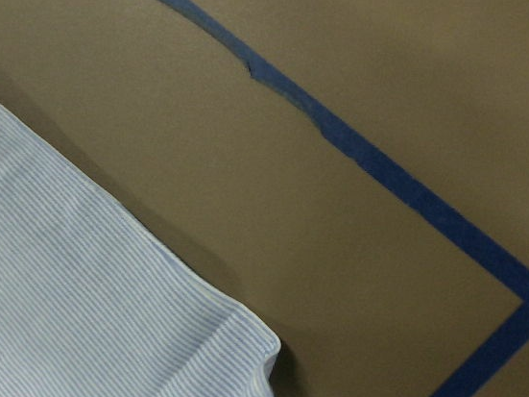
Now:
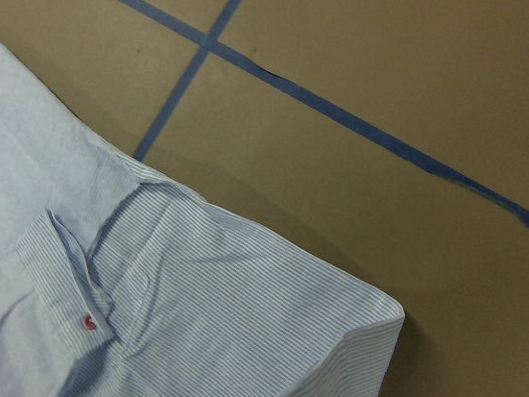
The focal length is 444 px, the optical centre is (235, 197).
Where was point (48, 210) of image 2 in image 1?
out of view
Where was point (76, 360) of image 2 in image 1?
out of view
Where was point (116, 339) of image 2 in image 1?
out of view
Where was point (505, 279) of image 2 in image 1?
[215, 148]
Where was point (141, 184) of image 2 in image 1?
out of view
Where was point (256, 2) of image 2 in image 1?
out of view
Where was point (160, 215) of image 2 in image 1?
out of view
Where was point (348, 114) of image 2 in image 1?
out of view
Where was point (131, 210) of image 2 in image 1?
out of view
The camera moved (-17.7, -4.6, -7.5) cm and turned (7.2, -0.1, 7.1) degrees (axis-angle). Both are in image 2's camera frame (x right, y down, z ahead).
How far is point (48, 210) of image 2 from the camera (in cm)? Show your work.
Same point in image 1: out of view, so can't triangulate
Depth ≈ 36.5 cm
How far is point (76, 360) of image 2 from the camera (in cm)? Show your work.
Same point in image 1: out of view, so can't triangulate
Depth ≈ 33.8 cm
